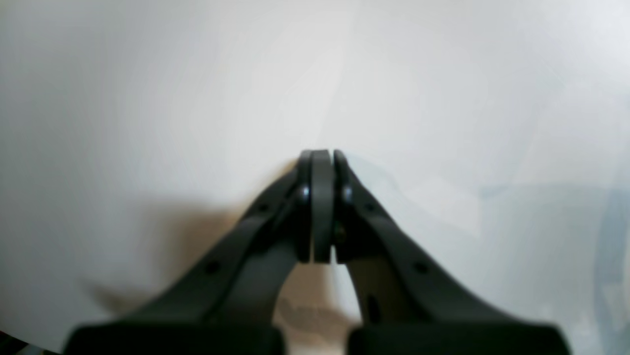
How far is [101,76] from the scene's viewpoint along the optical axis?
147 mm

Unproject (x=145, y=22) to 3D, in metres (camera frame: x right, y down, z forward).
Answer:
(-0.086, -0.078, 0.130)

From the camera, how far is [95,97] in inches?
6.01

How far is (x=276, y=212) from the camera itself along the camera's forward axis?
0.08m

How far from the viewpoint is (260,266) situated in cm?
7.4

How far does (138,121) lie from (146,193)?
1.69 inches

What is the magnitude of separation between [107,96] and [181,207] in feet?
0.24

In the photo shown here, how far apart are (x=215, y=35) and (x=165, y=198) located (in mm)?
95

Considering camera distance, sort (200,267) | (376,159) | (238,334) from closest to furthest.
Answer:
(238,334), (200,267), (376,159)

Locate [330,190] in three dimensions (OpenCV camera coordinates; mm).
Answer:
(3, 4, 95)

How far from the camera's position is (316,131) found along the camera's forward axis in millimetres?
129

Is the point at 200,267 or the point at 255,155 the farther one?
the point at 255,155

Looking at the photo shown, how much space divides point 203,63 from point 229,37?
1.9 cm

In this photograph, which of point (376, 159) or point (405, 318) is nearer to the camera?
point (405, 318)

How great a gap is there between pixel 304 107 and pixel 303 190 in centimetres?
5.0

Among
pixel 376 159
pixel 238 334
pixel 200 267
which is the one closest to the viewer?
pixel 238 334

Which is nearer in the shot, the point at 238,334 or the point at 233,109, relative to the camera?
the point at 238,334

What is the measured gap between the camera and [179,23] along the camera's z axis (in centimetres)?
12.9

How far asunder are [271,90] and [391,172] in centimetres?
6.9

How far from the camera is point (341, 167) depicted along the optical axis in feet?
0.34

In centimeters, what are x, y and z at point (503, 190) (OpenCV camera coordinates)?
(8.1, 0.4, 11.7)

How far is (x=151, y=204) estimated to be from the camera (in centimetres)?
16.2

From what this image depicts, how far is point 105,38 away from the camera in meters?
0.14
